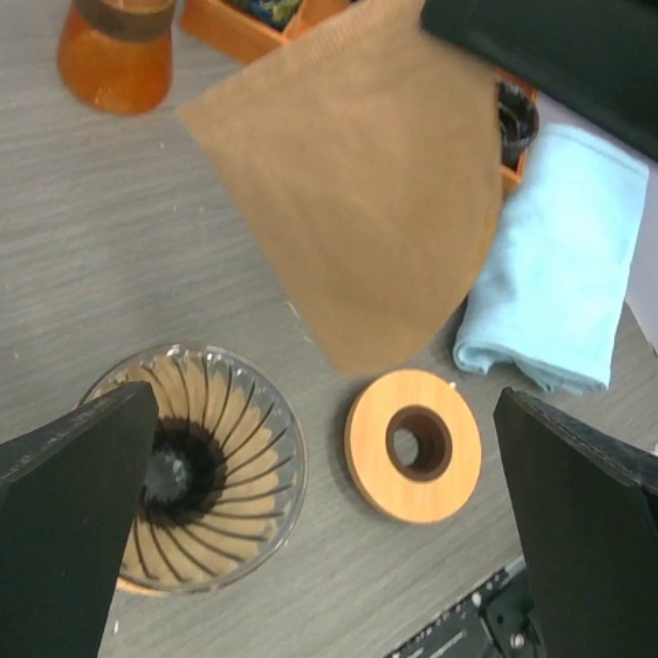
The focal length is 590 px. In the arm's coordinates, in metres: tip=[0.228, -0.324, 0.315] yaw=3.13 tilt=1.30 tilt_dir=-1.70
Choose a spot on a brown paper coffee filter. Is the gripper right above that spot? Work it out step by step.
Brown paper coffee filter: pixel (346, 130)
Where the gripper would land: (175, 497)
Offset right in the picture ≈ -0.003 m
Offset up in the picture ≈ 0.069 m
Picture right, in the arm's axes = (cos(yaw), sin(yaw)) = (cos(3.13), sin(3.13)) = (-1.000, 0.012)
Picture up, in the arm's axes = (-sin(yaw), cos(yaw)) = (-0.012, -1.000)
Move = offset right × picture right + offset up × picture up = -0.003 × (-1.000, 0.012) + 0.069 × (-0.012, -1.000) = (0.002, -0.069) m
New position = tip + move = (0.228, -0.324) + (0.002, -0.069) = (0.230, -0.393) m
Distance to move = √(0.002² + (-0.069)²) = 0.069 m
Lined up (within 0.02 m)? 0.069 ≥ 0.02, so no
